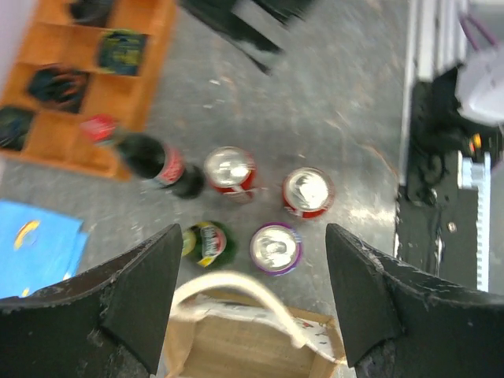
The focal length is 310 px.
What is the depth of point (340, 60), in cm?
52.1
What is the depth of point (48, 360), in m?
0.057
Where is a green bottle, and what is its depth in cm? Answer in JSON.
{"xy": [209, 244], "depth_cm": 36.2}
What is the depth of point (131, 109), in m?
0.503
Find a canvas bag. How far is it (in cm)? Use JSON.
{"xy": [221, 334], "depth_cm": 46.2}
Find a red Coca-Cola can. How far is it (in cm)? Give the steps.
Location: (309, 188)
Opposite edges: (283, 192), (334, 192)
Size in the image = 334 − 283 = 51 px
Real size ≈ 6.2 cm
Distance from the camera = focal length × real size ÷ size in the image = 310 × 6.2 ÷ 51 = 37.7 cm
